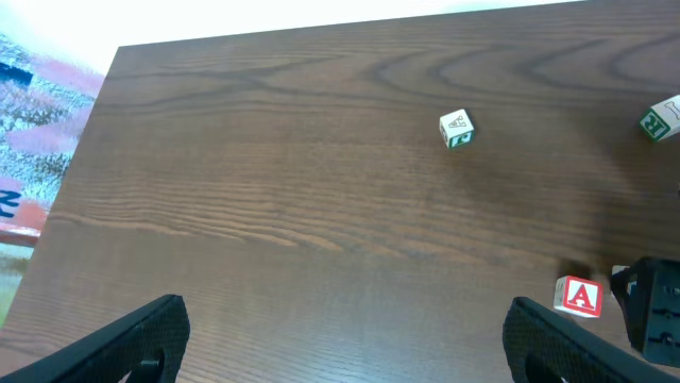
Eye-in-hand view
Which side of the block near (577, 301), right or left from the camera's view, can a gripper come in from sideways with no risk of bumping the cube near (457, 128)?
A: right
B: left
A
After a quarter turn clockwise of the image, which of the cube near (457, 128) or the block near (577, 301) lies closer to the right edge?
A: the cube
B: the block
A
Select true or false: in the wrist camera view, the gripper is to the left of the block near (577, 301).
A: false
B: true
B
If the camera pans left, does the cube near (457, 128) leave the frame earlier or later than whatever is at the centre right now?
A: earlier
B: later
A
